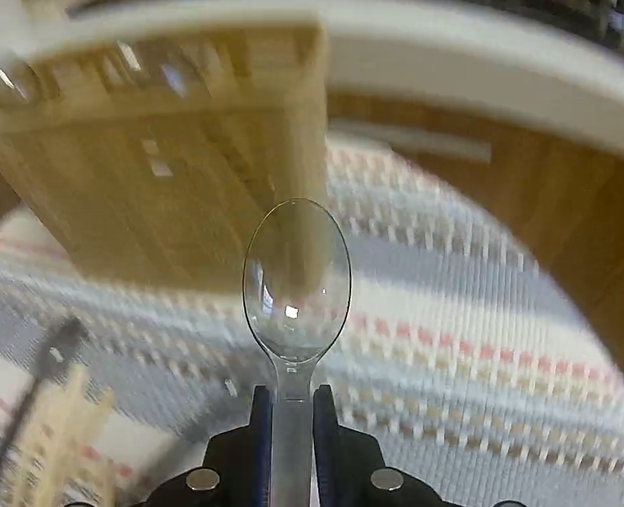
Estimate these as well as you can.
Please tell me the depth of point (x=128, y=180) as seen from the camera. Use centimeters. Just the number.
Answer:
17.1
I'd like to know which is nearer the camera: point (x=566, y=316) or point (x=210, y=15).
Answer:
point (x=566, y=316)
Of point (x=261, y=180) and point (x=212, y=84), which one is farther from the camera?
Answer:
point (x=261, y=180)
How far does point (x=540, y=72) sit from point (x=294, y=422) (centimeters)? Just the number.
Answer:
26.8
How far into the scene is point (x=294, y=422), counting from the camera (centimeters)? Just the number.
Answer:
12.1
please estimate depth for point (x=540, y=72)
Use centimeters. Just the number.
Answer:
23.2
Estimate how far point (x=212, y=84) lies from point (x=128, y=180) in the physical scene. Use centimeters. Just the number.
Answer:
6.5
